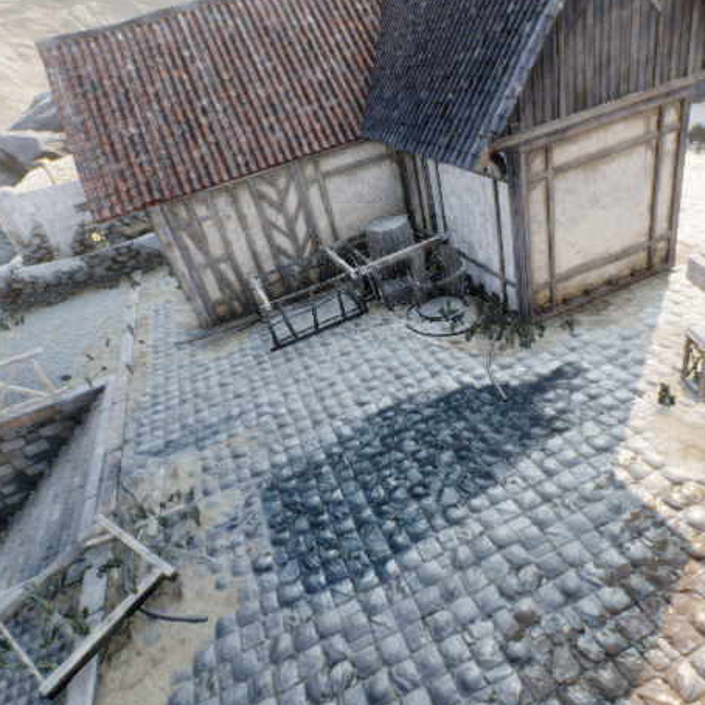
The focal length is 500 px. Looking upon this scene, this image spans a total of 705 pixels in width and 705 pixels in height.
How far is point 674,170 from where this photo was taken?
25.5ft

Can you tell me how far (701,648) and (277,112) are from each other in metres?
10.2

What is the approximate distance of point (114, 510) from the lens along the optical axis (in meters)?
7.05

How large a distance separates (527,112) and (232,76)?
20.9 feet

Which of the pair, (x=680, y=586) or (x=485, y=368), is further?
(x=485, y=368)

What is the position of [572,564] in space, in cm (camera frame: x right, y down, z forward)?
(216, 206, 497)

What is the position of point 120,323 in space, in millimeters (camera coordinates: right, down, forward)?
(-5820, -754, 12494)

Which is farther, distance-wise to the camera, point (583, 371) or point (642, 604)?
point (583, 371)

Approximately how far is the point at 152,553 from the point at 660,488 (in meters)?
5.82

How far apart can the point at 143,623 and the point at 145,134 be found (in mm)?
8399

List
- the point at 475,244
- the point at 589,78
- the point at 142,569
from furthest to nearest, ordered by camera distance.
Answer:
the point at 475,244 → the point at 589,78 → the point at 142,569

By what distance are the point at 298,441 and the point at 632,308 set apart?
5769mm

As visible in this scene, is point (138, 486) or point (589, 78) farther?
point (138, 486)

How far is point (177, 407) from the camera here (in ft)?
29.0

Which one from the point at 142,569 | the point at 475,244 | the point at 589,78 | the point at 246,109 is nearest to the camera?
the point at 142,569

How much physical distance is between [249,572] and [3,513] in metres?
8.15

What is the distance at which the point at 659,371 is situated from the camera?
6.76 meters

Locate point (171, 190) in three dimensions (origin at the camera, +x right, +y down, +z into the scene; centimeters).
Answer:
(-342, -309, 929)

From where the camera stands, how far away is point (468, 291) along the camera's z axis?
907 centimetres

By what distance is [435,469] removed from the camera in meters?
6.33

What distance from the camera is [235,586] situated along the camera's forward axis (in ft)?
18.7

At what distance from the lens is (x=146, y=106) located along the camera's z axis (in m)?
9.71

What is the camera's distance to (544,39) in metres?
5.72
